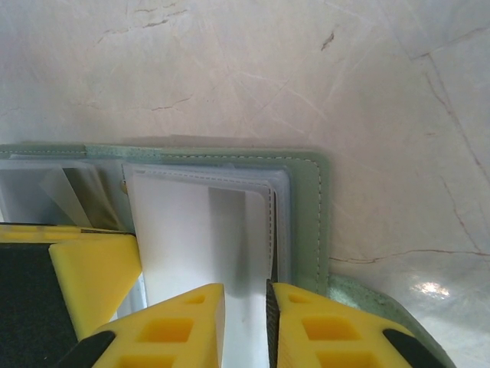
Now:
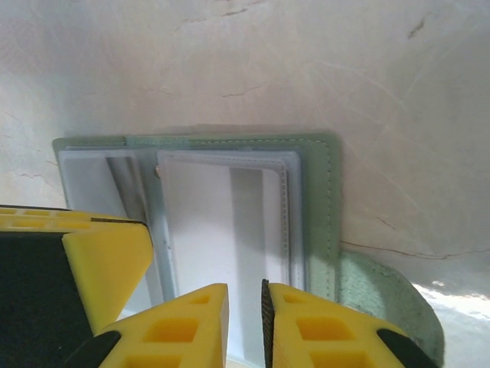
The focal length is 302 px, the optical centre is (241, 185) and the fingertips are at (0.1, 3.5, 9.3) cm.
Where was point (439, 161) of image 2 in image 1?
[360, 168]
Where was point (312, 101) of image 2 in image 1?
[239, 112]
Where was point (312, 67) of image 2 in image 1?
[236, 78]
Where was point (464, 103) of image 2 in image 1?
[376, 112]
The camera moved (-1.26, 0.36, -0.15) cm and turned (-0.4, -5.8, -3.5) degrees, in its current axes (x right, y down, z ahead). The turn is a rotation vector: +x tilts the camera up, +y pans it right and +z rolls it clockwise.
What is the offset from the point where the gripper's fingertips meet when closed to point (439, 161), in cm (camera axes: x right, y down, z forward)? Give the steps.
Match in image 1: (360, 168)
Lens distortion: small
Corrected for the turn = (360, 168) rotated by (0.4, 5.8, 3.5) degrees = (398, 174)
Parallax in x = 398 - 439 = -41 px
Pixels from centre = 398 - 241 = 157 px
Depth = (focal length * move right - pixels from centre * move ahead) / parallax = (302 * (-1.26) - 157 * (-0.15)) / (-41) = (-380.52 - (-23.55)) / (-41) = -356.97 / (-41) = 8.7 cm
Right of the camera = (x - centre x) * depth / focal length = (439 - 241) * 8.7 / 302 = 5.7 cm
Down from the camera = (y - centre y) * depth / focal length = (161 - 185) * 8.7 / 302 = -0.7 cm
From the fingertips = (right, down, depth) - fingertips = (5.7, -0.7, 8.7) - (0.1, 3.5, 9.3) = (5.6, -4.2, -0.6) cm
Between the fingers? no
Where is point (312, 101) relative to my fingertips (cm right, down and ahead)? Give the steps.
Match in image 1: (239, 112)
Lens distortion: small
Corrected for the turn = (239, 112) rotated by (0.4, 5.8, 3.5) degrees = (274, 110)
Parallax in x = 274 - 312 = -38 px
Pixels from centre = 274 - 241 = 33 px
Depth = (focal length * move right - pixels from centre * move ahead) / parallax = (302 * (-1.26) - 33 * (-0.15)) / (-38) = (-380.52 - (-4.95)) / (-38) = -375.57 / (-38) = 9.9 cm
Right of the camera = (x - centre x) * depth / focal length = (312 - 241) * 9.9 / 302 = 2.3 cm
Down from the camera = (y - centre y) * depth / focal length = (101 - 185) * 9.9 / 302 = -2.8 cm
From the fingertips = (right, down, depth) - fingertips = (2.3, -2.8, 9.9) - (0.1, 3.5, 9.3) = (2.2, -6.3, 0.6) cm
Between the fingers? no
